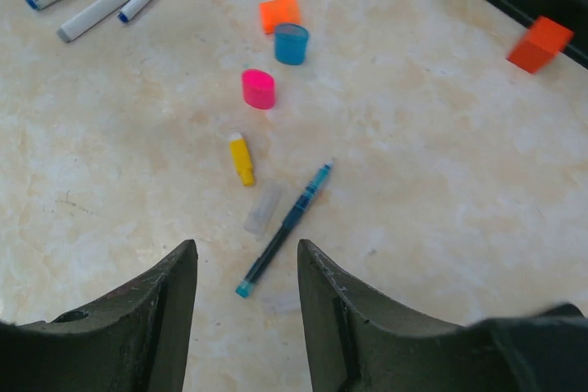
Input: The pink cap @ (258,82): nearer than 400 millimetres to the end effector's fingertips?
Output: Yes.
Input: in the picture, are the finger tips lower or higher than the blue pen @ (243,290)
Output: Higher.
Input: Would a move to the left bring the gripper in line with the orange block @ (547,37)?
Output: No.
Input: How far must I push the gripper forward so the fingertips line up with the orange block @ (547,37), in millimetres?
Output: Roughly 182 millimetres.
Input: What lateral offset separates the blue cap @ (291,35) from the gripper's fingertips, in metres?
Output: Right 0.031 metres.
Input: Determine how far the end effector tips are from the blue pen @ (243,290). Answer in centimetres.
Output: Roughly 11.1 centimetres.
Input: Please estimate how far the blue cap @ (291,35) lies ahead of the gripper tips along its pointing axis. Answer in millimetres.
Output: Roughly 186 millimetres.
